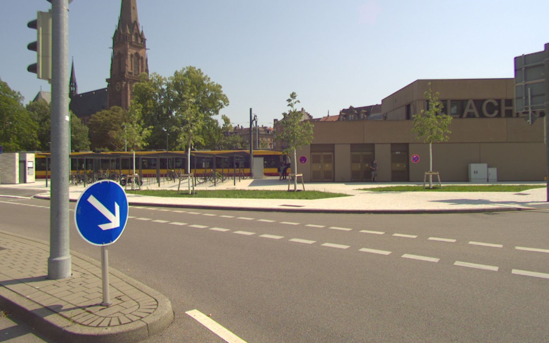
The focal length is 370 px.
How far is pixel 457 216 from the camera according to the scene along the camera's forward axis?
437 inches

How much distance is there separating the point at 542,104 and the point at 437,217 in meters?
9.14

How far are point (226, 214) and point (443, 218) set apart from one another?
6113 mm

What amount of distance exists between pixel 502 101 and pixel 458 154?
5020 millimetres

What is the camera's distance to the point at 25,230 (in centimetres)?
813

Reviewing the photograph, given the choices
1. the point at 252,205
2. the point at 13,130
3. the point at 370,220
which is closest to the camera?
the point at 370,220

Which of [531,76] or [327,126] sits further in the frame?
[327,126]

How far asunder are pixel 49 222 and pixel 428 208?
1112 cm

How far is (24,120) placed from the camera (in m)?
72.3

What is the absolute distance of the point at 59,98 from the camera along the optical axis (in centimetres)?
409

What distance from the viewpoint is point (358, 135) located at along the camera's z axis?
28.0m

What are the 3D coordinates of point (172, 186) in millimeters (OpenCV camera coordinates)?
(-8332, 1149, 29761)

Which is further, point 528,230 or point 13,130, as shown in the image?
point 13,130

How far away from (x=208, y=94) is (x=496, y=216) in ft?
226

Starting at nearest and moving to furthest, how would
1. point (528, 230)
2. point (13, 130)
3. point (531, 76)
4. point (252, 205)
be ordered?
point (528, 230) < point (252, 205) < point (531, 76) < point (13, 130)

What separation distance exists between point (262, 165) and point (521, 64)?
23.7 metres

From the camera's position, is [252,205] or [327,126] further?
[327,126]

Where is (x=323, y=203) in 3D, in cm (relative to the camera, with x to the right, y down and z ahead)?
(182, 117, 1407)

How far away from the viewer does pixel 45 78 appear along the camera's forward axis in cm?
438

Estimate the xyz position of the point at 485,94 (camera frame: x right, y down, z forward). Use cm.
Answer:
(1564, -556, 2807)

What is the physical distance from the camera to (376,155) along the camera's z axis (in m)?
28.1

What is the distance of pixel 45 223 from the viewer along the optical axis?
9115mm

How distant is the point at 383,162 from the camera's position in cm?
2811
